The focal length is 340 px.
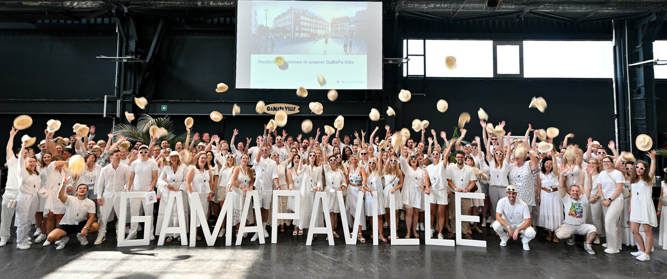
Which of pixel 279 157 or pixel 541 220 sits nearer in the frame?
pixel 541 220

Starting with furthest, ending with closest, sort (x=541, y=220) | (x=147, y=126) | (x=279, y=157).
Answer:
(x=147, y=126) → (x=279, y=157) → (x=541, y=220)

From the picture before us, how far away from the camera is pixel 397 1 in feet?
35.8

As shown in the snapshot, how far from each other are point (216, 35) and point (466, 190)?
10153mm

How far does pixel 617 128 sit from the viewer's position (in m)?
12.3

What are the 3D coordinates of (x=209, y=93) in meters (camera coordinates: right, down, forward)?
(-4.46, -1.66, 12.19)

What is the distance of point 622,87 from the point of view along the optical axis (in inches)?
479

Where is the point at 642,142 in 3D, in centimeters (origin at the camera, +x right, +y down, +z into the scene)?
(618, 7, 682)

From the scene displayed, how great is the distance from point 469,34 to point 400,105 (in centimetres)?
368

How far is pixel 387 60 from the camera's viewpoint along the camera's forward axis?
11.0 metres

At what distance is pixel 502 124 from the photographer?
883 centimetres

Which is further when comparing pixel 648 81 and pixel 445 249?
pixel 648 81

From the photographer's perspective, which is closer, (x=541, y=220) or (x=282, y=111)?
(x=541, y=220)

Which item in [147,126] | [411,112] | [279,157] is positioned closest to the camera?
[279,157]

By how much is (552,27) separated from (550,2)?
6.31 ft

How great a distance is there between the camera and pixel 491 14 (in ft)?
38.6

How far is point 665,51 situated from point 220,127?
16625 mm

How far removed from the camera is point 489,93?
12340mm

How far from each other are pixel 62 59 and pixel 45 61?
596mm

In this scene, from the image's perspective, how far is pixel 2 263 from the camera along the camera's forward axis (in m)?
4.69

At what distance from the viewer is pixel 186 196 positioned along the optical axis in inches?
230

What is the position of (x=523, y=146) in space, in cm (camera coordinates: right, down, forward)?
(343, 13, 615)

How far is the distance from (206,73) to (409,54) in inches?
289
